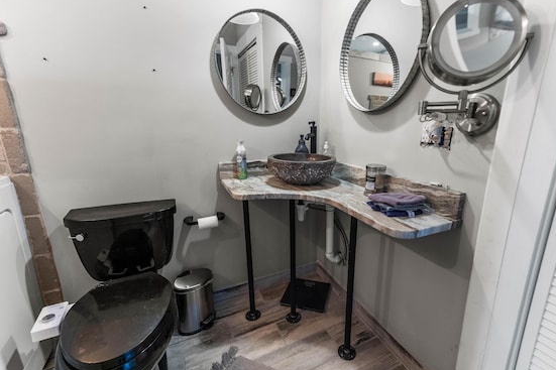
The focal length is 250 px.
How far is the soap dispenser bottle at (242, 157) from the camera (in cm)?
146.7
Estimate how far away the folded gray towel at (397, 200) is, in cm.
97.7
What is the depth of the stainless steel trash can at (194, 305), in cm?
143.8
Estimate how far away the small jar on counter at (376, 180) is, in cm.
121.4
